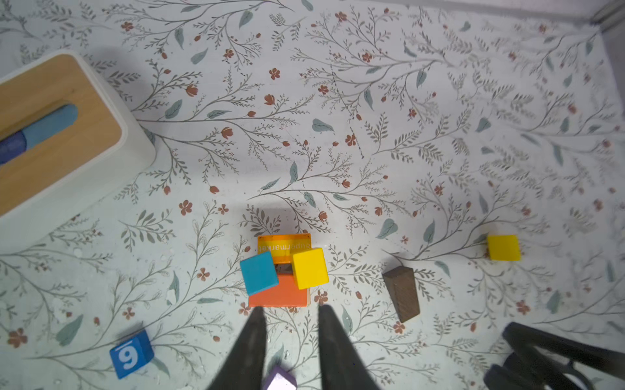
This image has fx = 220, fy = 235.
From this photo, how wide is the small yellow block at (309, 262)?
About 0.031 meters across.
depth of the orange slab at (283, 295)
Depth: 0.224 meters.
Tell me how far it is between the orange slab at (283, 295) and the small yellow block at (309, 262).
I get 0.050 meters.
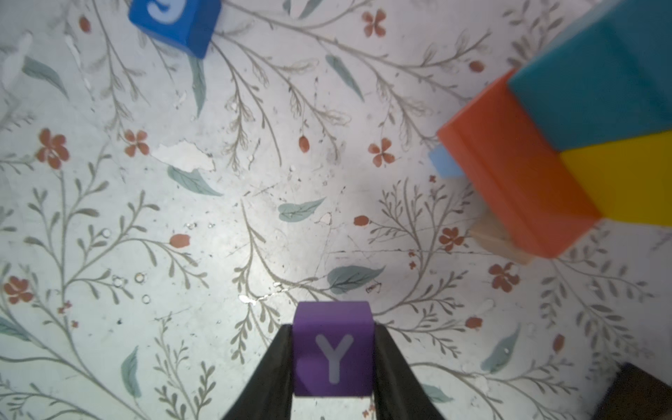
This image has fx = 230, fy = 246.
depth of the teal block at (593, 91)
Depth: 0.061 meters.
Tell me how far it is between the teal block at (593, 91) and the orange bar at (540, 203).
I get 0.035 meters.
